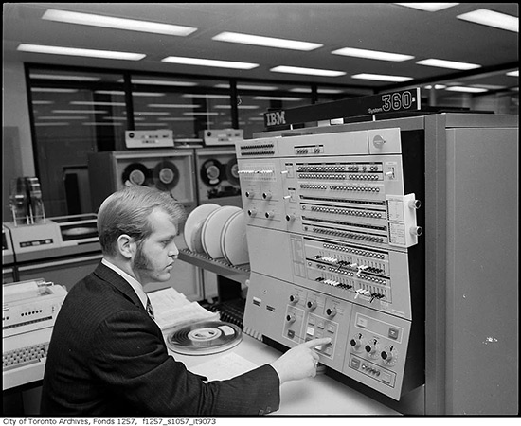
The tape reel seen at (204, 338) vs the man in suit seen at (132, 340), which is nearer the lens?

The man in suit

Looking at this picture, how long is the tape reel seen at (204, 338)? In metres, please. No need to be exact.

0.29 metres

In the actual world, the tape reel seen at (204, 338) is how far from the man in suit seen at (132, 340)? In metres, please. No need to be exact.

0.75 metres

